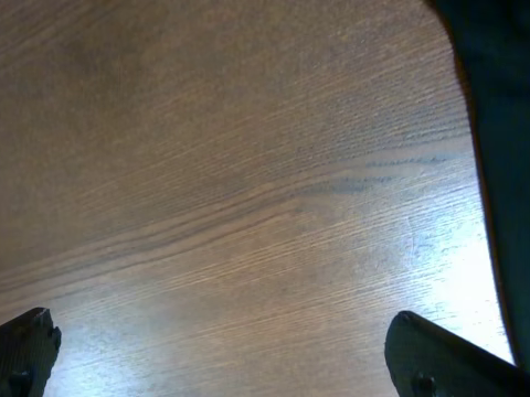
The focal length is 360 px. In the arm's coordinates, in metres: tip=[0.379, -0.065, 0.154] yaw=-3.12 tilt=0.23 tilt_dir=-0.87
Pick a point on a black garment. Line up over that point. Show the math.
Black garment: pixel (515, 34)
Where the gripper would land: (256, 190)
Error right in the picture ≈ 0.141 m
Error up in the picture ≈ 0.096 m
Picture right, in the arm's axes = (cos(yaw), sin(yaw)) = (cos(-3.12), sin(-3.12)) = (-1.000, -0.022)
Picture up, in the arm's axes = (-sin(yaw), cos(yaw)) = (0.022, -1.000)
Move = error right * picture right + error up * picture up = 0.141 * (-1.000, -0.022) + 0.096 * (0.022, -1.000) = (-0.139, -0.099) m
Goal = tip + move = (0.379, -0.065) + (-0.139, -0.099) = (0.240, -0.164) m
Distance to move = sqrt((-0.139)^2 + (-0.099)^2) = 0.171 m
Lined up before the move (within 0.02 m)? 0.171 >= 0.02, so no
